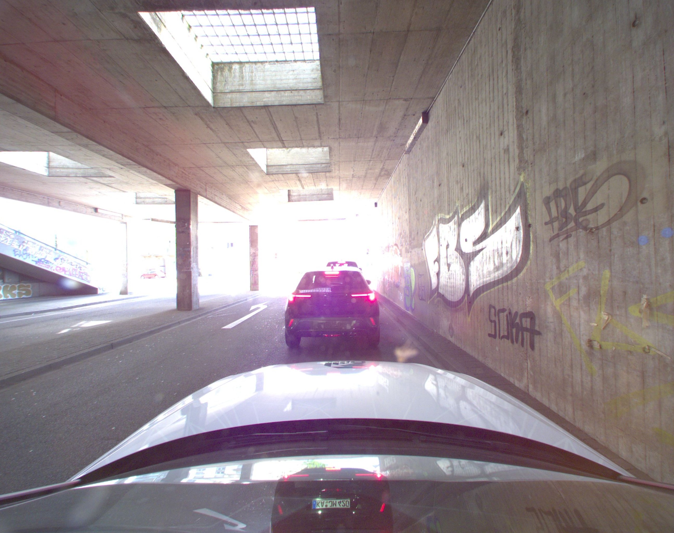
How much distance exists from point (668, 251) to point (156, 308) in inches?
487

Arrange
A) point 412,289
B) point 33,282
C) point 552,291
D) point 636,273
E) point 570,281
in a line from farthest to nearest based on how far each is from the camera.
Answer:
point 33,282 > point 412,289 > point 552,291 > point 570,281 > point 636,273

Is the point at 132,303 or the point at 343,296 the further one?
the point at 132,303

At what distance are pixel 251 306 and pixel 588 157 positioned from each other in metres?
9.77

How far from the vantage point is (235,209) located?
1232 cm

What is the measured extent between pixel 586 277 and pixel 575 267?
12 cm

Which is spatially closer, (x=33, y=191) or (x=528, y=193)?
(x=528, y=193)

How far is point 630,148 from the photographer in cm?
178

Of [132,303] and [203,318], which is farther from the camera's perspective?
[132,303]

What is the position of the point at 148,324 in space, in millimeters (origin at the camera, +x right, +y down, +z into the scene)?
(-4957, 1508, 6479)

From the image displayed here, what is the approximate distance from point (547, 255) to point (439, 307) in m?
2.88

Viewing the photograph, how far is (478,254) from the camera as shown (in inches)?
147

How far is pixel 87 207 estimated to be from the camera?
1327 cm

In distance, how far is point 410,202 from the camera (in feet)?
23.8

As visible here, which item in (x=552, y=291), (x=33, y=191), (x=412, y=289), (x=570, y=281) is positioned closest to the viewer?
(x=570, y=281)

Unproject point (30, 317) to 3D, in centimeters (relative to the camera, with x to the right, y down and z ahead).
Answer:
(-1098, 183, 888)

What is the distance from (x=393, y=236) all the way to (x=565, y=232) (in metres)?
7.32

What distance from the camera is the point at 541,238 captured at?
257cm

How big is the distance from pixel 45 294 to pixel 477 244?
2181cm

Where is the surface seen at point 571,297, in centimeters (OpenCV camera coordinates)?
(204, 29, 224)

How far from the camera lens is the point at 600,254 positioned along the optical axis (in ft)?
6.53

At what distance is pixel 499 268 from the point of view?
3.25 m

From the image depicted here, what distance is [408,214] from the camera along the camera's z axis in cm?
746
